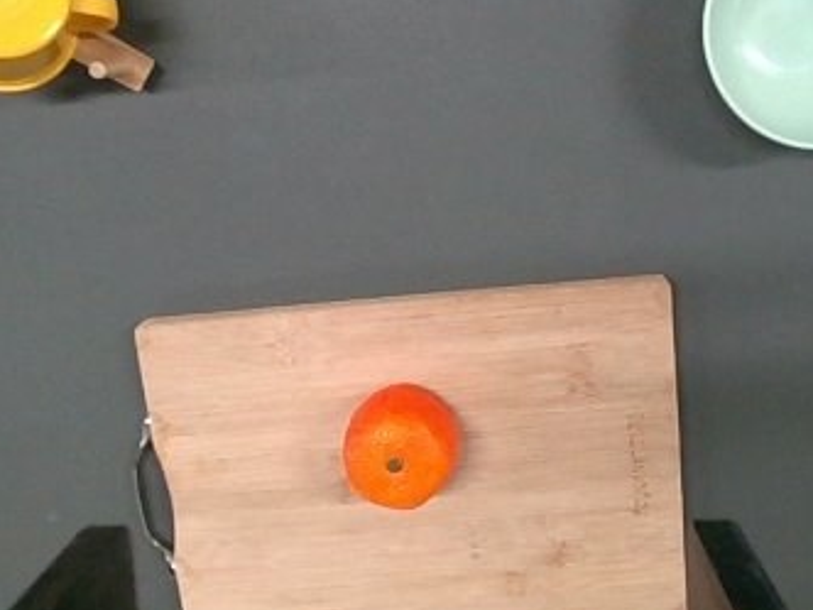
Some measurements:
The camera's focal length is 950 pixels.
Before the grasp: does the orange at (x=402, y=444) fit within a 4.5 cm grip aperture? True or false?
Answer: false
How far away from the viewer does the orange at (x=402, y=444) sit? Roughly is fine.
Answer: 21 in
